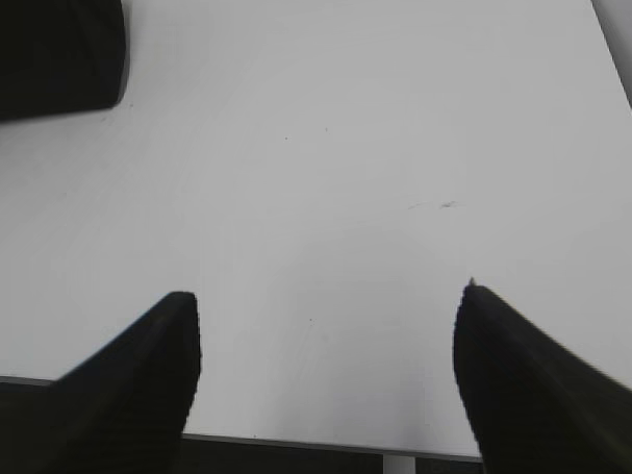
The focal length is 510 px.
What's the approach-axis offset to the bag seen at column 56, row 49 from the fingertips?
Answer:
Approximately 315 millimetres.
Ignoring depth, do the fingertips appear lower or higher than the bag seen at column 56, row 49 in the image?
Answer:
Lower.
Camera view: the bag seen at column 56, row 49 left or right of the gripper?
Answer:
Left.
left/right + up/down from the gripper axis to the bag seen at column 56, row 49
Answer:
201 millimetres left and 32 millimetres up.
